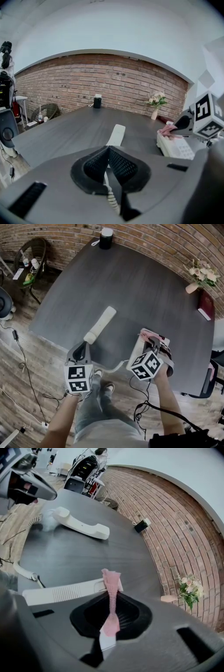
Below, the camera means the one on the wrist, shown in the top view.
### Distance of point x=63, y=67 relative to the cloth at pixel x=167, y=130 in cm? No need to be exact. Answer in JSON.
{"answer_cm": 131}

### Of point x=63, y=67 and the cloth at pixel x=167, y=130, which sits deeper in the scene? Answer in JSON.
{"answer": "point x=63, y=67"}

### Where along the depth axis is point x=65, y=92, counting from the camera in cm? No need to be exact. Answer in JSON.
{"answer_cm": 82}

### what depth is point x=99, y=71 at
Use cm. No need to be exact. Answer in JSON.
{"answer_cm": 74}

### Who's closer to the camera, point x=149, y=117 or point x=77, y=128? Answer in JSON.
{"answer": "point x=77, y=128"}

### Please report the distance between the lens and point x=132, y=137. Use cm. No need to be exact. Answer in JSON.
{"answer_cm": 30}

